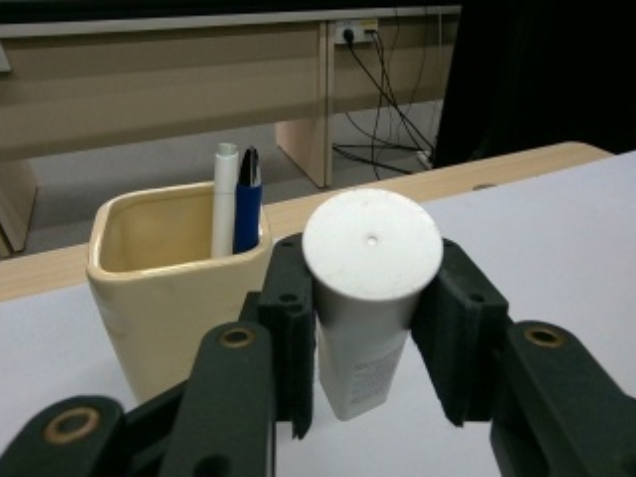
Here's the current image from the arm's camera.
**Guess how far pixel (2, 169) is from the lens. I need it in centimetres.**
157.7cm

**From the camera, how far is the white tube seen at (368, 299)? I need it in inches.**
3.3in

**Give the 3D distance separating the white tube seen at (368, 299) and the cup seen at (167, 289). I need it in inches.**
5.1in

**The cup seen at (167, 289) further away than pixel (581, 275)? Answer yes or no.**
no

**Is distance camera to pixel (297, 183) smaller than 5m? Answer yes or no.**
yes

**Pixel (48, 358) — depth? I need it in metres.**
0.292m

